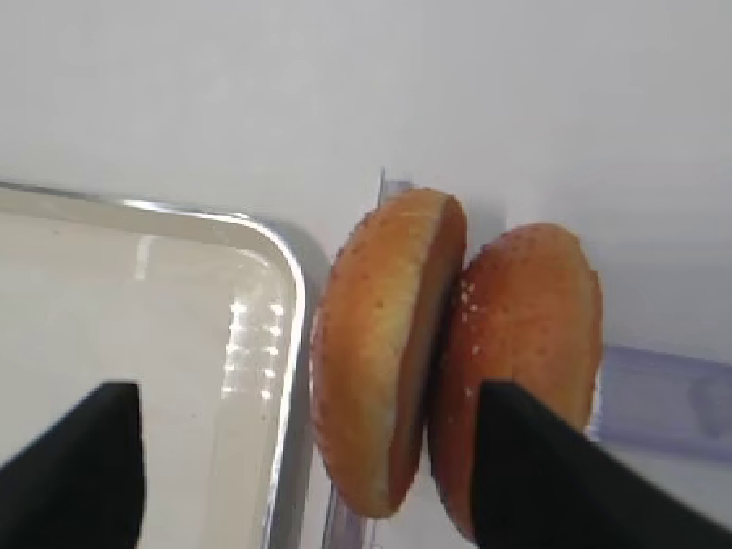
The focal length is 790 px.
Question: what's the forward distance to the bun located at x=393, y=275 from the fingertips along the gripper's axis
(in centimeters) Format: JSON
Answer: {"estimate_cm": 6.8}

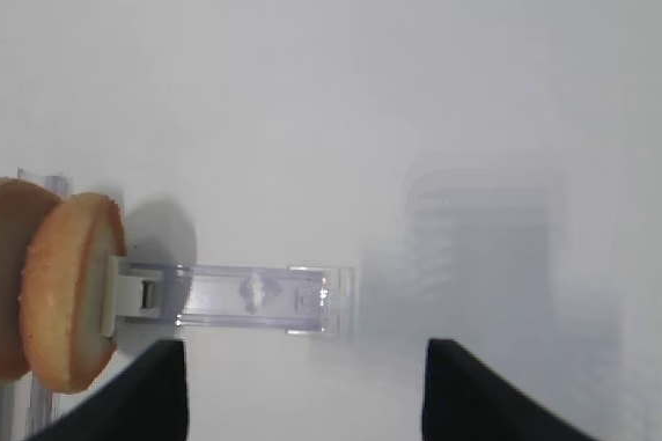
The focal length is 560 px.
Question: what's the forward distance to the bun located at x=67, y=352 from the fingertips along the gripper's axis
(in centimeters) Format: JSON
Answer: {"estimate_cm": 9.9}

